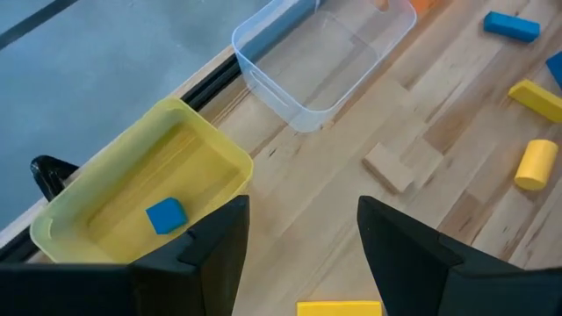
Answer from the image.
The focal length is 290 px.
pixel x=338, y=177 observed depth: 35 centimeters
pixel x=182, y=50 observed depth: 134 centimeters
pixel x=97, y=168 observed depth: 28 centimeters
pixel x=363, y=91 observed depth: 39 centimeters
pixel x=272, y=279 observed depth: 32 centimeters
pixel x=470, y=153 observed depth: 38 centimeters
